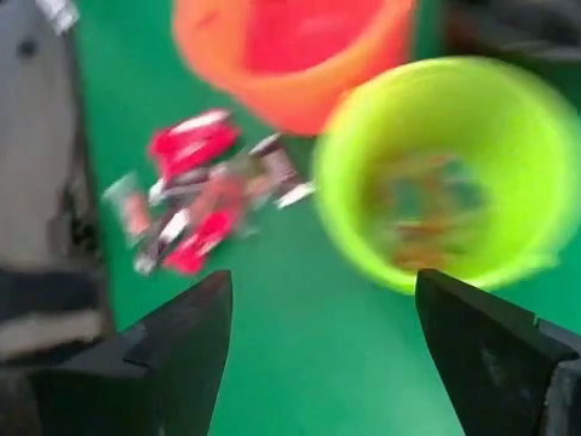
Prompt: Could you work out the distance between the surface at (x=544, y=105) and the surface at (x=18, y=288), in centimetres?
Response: 51 cm.

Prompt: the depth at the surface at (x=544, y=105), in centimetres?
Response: 23 cm.

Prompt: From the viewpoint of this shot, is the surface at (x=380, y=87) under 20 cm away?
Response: No.

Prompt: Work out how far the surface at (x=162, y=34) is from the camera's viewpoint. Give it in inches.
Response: 19 in.

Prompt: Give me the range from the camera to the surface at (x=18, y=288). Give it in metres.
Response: 0.43 m.

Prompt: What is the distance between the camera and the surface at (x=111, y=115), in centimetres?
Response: 48 cm.

